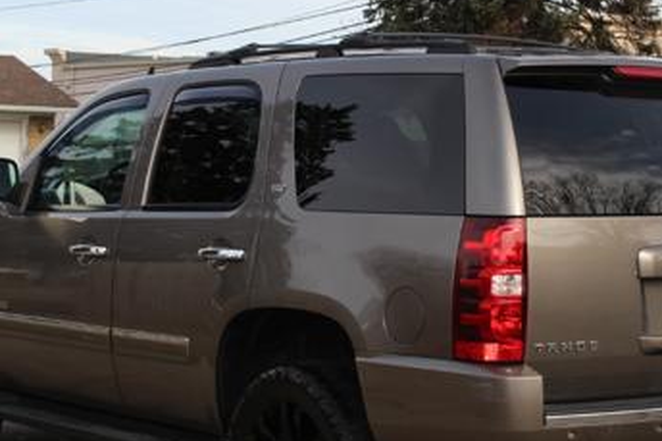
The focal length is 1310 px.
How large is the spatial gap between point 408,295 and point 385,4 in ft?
91.0

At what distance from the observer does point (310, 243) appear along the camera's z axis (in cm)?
477

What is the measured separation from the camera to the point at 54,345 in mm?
5962

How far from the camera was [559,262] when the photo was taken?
4256mm

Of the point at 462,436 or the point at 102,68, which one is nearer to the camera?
the point at 462,436

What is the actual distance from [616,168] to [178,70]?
226 centimetres

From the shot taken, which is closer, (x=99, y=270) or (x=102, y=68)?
(x=99, y=270)

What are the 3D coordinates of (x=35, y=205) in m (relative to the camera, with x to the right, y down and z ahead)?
(-1.39, -0.07, 6.28)

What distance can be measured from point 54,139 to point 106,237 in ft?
2.87

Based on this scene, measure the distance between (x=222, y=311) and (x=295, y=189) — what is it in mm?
552

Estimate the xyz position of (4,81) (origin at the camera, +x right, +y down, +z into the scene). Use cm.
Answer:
(-1095, -467, 4464)

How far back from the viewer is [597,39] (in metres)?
30.2

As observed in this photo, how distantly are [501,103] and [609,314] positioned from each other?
80 cm

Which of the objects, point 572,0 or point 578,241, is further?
point 572,0

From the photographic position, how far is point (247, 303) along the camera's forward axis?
195 inches

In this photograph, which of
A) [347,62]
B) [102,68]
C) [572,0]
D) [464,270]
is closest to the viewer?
[464,270]

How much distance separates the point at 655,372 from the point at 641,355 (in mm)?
94

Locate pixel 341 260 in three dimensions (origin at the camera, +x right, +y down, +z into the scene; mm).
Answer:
(38, 142, 4633)

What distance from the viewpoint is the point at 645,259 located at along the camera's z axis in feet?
14.4

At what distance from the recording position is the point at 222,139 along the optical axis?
544cm

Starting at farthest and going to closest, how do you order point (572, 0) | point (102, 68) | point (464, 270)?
1. point (102, 68)
2. point (572, 0)
3. point (464, 270)

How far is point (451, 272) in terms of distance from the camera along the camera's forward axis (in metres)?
4.26

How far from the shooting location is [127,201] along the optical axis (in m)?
5.73
